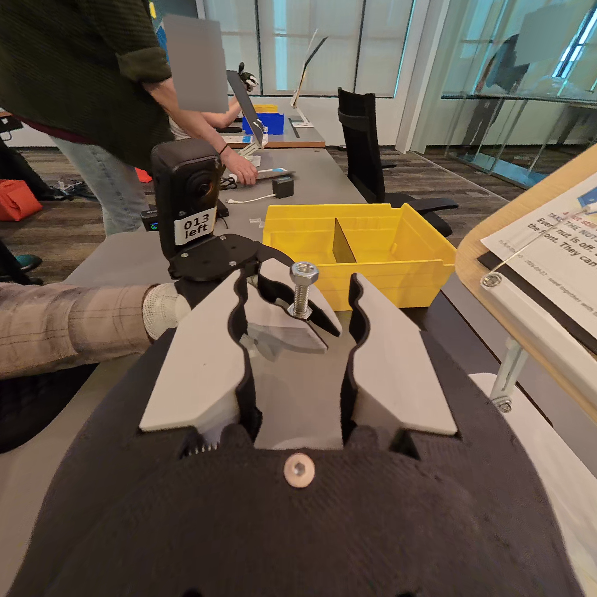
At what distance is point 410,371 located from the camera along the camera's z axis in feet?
0.248

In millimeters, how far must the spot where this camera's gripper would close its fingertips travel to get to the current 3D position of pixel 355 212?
403

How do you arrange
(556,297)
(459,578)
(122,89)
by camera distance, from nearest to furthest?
(459,578) < (556,297) < (122,89)

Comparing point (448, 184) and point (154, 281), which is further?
point (448, 184)

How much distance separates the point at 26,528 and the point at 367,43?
5.652 metres

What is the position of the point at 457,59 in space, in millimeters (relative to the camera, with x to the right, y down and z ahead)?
(2440, -3674, 3851)

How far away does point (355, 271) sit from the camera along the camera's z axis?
35.0 cm

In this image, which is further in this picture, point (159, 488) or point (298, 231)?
point (298, 231)

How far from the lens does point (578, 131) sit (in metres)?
3.732

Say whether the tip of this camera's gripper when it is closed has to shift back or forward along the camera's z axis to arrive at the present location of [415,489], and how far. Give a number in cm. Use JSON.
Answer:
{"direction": "back", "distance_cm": 10.5}

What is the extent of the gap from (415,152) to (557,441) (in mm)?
5515

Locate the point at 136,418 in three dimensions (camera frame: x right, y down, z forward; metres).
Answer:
(-0.040, 0.030, 0.062)

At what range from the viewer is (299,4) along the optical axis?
3536 mm

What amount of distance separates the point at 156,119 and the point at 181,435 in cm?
101.5

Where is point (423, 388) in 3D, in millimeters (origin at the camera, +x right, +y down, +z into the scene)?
(35, 25, 70)

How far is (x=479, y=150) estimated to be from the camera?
4.178 m

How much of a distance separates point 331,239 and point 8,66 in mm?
882

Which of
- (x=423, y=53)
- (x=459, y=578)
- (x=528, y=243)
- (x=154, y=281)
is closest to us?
(x=459, y=578)

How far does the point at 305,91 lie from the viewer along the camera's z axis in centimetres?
415.6

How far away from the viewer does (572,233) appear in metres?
0.181

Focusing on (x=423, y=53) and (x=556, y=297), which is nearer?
(x=556, y=297)

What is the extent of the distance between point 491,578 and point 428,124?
5.736 m

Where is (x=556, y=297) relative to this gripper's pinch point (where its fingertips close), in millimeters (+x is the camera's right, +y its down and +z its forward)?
(171, 14, 14)

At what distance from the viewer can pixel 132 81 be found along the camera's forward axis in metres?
0.692

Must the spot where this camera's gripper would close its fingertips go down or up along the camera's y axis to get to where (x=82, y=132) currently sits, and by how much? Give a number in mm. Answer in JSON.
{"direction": "up", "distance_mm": 466}

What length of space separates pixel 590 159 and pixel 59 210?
3552mm

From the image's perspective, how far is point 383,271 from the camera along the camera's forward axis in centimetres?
35.5
